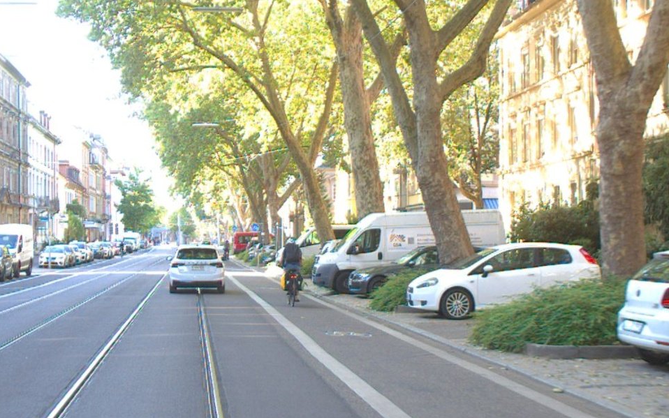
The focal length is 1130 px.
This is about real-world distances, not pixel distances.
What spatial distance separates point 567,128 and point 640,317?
1562 inches

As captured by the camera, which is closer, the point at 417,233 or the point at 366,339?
the point at 366,339

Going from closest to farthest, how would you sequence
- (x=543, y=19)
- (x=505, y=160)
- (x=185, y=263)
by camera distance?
(x=185, y=263)
(x=543, y=19)
(x=505, y=160)

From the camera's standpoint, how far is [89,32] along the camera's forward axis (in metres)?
52.7

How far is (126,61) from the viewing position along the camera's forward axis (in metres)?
45.9

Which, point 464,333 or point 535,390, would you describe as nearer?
point 535,390

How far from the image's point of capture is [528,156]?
5890cm

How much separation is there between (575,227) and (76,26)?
21.3m

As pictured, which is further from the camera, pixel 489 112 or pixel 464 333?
pixel 489 112

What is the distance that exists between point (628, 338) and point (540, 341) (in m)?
1.83

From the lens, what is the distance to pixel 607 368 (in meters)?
14.3

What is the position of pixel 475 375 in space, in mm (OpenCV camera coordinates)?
(1686, 1910, 13717)

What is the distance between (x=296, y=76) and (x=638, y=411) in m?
52.8

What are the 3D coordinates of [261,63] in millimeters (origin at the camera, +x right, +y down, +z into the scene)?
(-3331, -6264, 51159)

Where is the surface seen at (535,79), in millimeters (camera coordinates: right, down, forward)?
(9942, -6092, 57439)

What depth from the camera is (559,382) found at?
1315cm

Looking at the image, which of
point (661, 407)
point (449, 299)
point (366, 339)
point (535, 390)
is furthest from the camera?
point (449, 299)

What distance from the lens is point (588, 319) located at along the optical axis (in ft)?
52.2

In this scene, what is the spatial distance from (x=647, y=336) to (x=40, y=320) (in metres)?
12.7

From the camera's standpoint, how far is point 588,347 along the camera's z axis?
15.4 metres

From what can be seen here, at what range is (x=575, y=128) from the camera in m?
52.4

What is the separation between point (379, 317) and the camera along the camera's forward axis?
81.7ft

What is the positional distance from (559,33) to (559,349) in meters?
40.3
